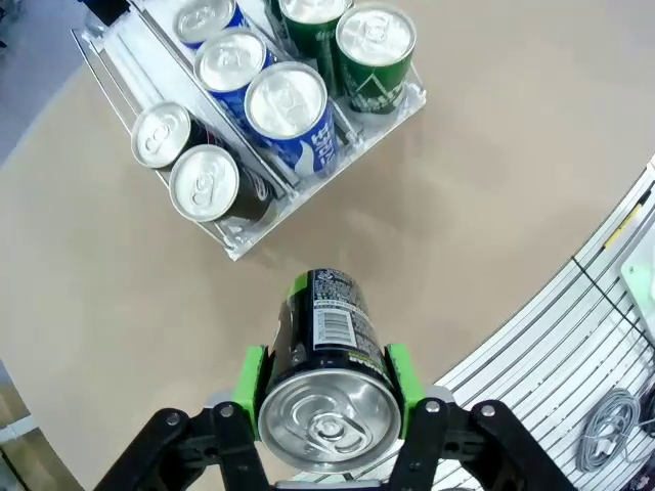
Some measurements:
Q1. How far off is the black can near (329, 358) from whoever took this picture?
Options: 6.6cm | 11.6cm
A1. 11.6cm

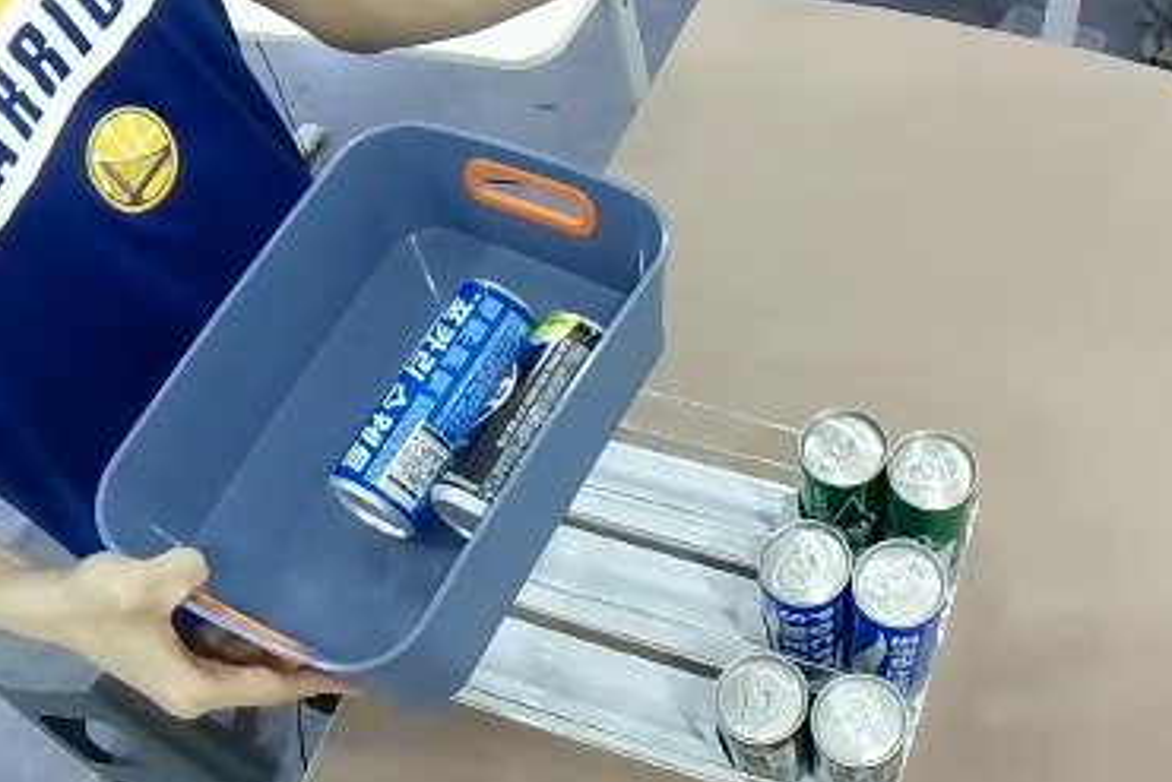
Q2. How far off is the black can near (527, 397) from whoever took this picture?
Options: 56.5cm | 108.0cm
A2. 56.5cm

